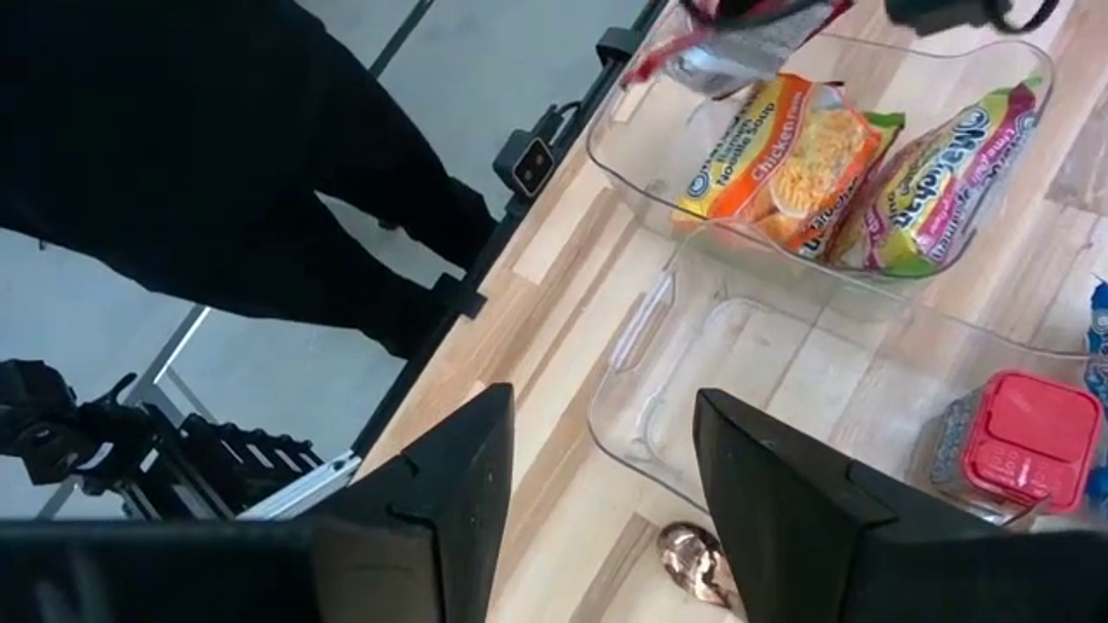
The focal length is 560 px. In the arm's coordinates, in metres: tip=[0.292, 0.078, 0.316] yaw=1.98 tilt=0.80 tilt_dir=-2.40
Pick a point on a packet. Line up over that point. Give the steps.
Packet: at (906, 232)
Where the gripper would land: (716, 508)
Error right in the image ≈ 0.126 m
Error up in the image ≈ 0.142 m
Image right, in the arm's axes = (cos(yaw), sin(yaw)) = (cos(1.98), sin(1.98)) = (-0.398, 0.917)
Image up, in the arm's axes = (-sin(yaw), cos(yaw)) = (-0.917, -0.398)
Move = error right × image right + error up × image up = 0.126 × (-0.398, 0.917) + 0.142 × (-0.917, -0.398) = (-0.180, 0.059) m
Target = tip + move = (0.292, 0.078) + (-0.180, 0.059) = (0.112, 0.137) m
Distance to move = √((-0.180)² + 0.059²) = 0.189 m
Lined up before moving (within 0.02 m)? 0.189 ≥ 0.02, so no
